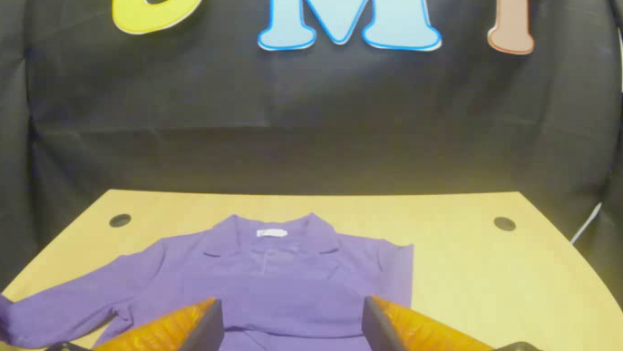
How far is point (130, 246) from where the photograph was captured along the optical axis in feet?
1.506

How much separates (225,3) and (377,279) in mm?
626

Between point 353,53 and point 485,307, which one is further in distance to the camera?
point 353,53

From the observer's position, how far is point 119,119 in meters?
0.586

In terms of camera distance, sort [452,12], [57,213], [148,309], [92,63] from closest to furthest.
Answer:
[148,309] → [452,12] → [92,63] → [57,213]

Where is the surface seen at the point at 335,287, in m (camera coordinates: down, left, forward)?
(0.169, -0.033, 0.361)

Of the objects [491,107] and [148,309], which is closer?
[148,309]

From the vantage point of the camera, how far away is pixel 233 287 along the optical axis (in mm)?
369

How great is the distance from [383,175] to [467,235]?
235mm

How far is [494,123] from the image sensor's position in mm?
563

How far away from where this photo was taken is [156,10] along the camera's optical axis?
1.541ft

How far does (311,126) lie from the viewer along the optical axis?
1.906 ft

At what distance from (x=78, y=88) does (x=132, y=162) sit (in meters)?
0.283

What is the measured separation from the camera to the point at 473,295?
1.186 ft

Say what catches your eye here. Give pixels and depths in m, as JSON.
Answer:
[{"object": "purple buttoned garment", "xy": [293, 297], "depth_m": 0.341}, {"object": "wooden table", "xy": [511, 279], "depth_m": 0.376}]

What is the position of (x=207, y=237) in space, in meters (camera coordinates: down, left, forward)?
(0.124, 0.184, 0.484)

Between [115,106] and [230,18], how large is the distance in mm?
363

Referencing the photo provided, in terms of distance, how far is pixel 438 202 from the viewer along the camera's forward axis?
61.8 centimetres
